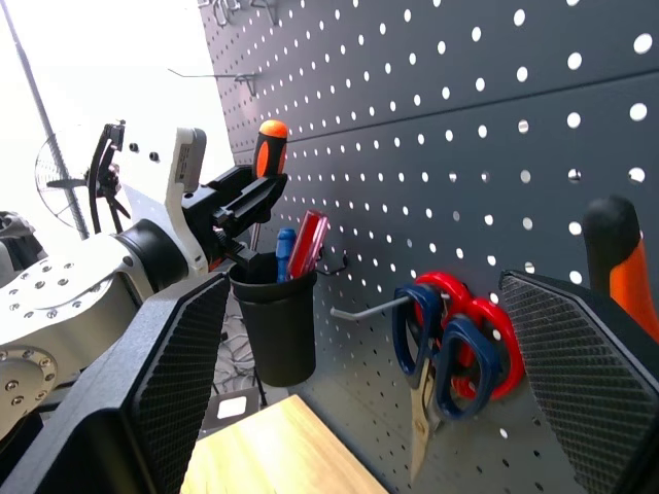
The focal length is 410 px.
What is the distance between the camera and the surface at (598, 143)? 15.5 cm
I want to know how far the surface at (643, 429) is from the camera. 6.1 cm
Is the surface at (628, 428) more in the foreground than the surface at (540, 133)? yes
